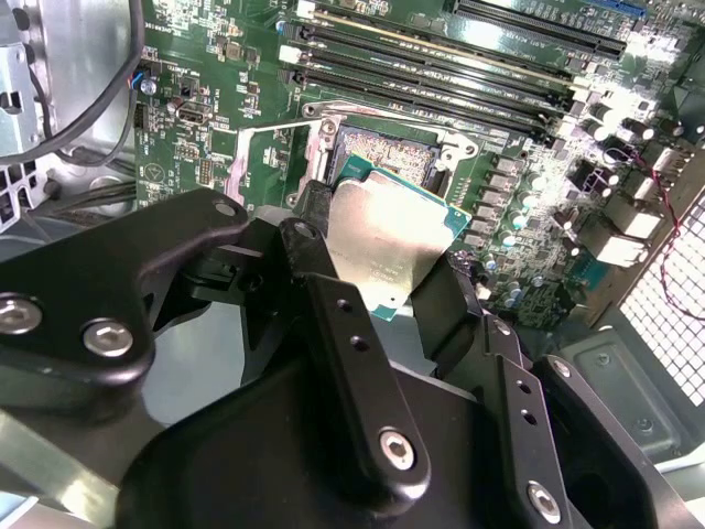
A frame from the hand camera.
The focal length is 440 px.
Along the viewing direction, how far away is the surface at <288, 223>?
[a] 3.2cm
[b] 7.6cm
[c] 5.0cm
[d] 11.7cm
[d] 11.7cm

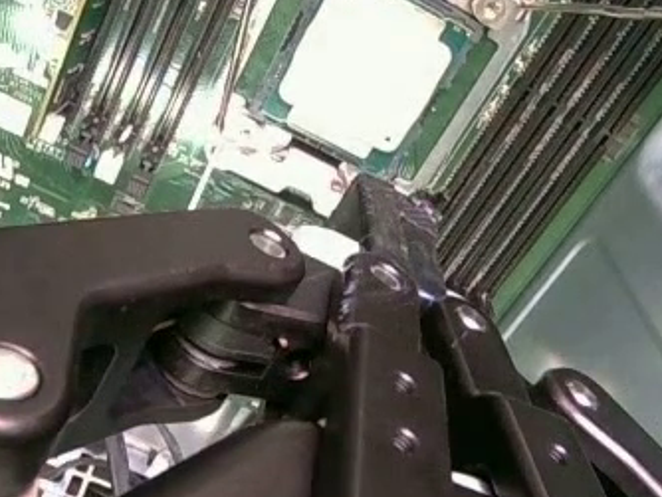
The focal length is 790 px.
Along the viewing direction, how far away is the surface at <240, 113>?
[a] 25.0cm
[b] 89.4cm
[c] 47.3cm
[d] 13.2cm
[a] 25.0cm

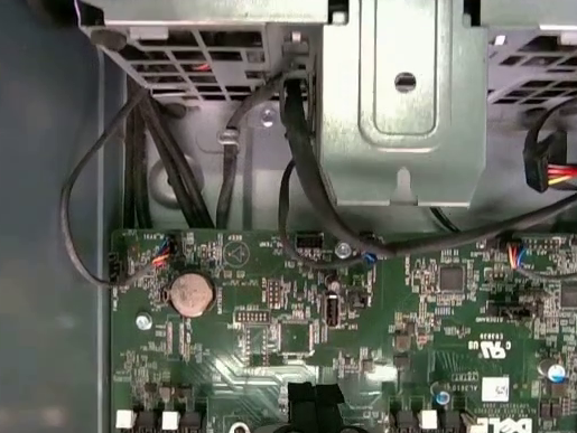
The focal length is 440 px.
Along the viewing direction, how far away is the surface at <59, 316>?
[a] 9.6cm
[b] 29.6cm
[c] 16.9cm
[c] 16.9cm

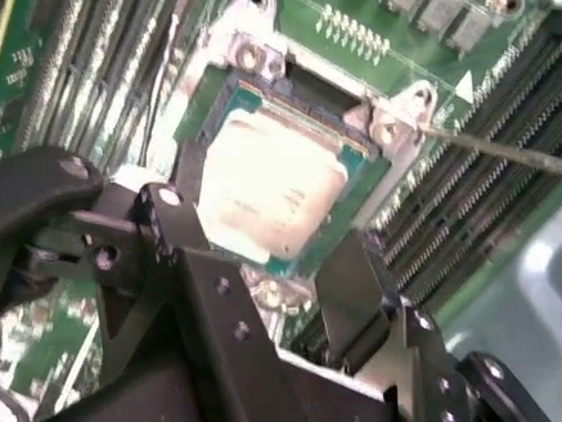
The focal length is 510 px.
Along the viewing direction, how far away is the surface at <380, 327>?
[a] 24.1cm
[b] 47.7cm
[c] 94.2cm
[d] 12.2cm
[d] 12.2cm

